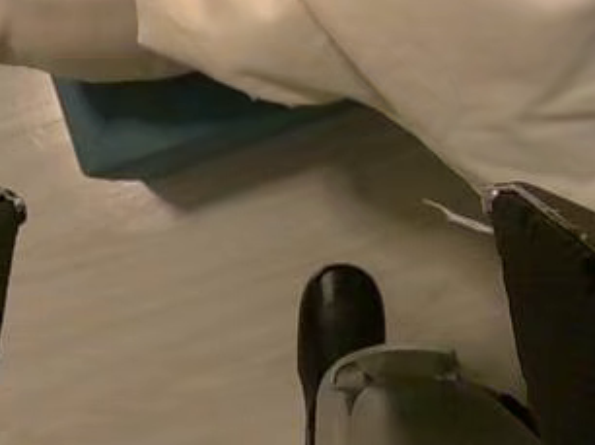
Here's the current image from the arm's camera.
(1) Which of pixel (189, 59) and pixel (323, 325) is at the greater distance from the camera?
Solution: pixel (323, 325)
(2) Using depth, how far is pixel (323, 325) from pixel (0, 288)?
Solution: 605mm
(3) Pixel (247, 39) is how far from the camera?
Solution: 248mm
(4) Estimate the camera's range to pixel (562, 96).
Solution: 203mm
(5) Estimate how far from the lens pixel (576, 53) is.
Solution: 189mm
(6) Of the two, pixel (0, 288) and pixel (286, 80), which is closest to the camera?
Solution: pixel (0, 288)
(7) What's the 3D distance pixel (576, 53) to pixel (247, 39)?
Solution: 102mm
